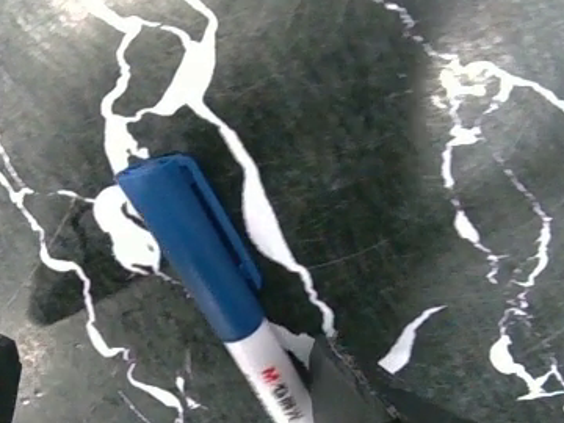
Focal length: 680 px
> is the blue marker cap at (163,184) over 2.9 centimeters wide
No.
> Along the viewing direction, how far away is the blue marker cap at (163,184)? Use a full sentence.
From the viewpoint of this photo, the blue marker cap at (163,184) is 13.1 centimeters away.
